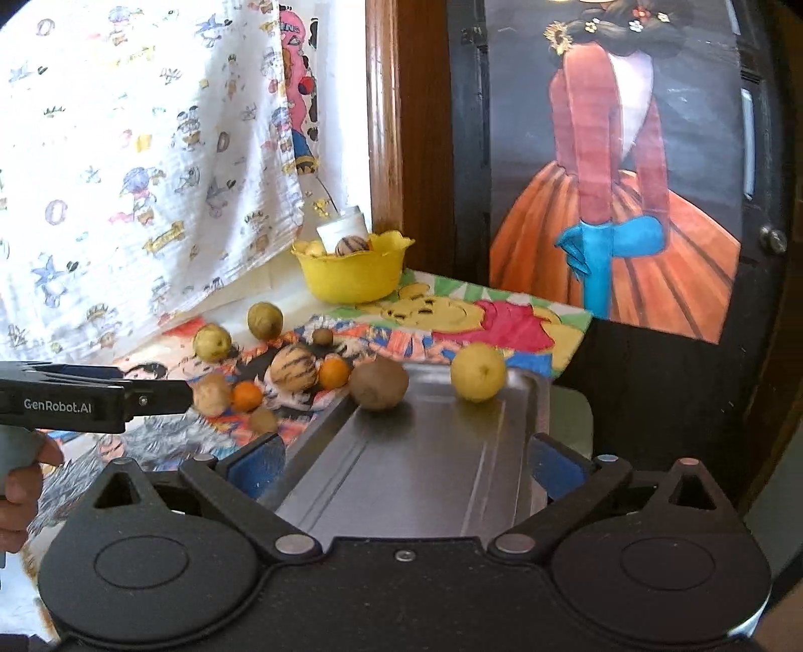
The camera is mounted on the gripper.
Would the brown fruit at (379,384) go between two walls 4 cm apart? No.
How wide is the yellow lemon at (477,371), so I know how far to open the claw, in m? About 0.054 m.
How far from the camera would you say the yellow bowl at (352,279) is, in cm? About 58.0 cm.
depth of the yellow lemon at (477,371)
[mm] About 333 mm.
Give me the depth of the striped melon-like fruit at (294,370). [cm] About 37.4 cm.
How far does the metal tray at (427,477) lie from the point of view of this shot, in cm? About 27.5 cm.
